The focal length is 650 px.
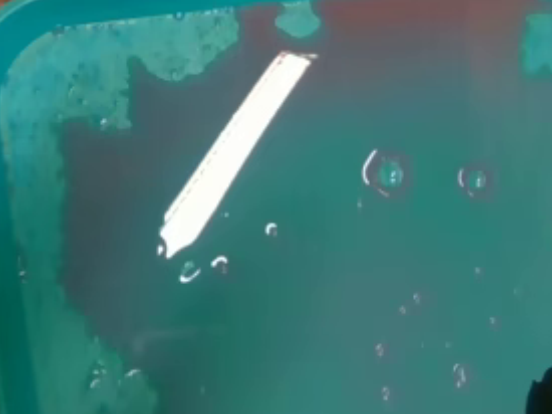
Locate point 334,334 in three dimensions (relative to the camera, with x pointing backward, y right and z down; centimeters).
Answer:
(-29.1, 2.4, 5.5)

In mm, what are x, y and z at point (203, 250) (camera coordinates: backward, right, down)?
(-278, -31, 18)

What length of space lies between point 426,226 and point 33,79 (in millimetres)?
183

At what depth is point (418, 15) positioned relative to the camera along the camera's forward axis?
0.300 metres

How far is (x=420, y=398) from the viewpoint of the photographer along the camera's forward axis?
11.79 inches

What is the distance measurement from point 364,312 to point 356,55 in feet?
0.374

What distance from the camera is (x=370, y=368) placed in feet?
0.966

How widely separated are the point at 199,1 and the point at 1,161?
108 millimetres

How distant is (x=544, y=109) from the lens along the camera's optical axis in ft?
1.028

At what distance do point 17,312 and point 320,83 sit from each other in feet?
0.527

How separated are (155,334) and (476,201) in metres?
0.155

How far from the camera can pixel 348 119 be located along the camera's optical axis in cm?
29.3

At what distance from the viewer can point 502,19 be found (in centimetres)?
30.9

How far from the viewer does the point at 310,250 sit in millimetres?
289

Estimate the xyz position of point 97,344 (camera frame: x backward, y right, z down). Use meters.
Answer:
(-0.268, -0.074, 0.057)

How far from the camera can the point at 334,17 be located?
29.1 centimetres

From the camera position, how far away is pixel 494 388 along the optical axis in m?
0.307
